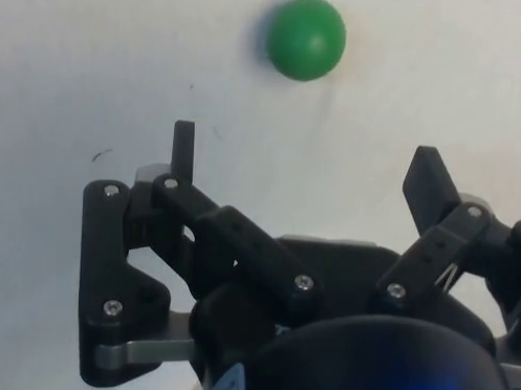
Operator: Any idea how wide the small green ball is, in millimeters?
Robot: 41
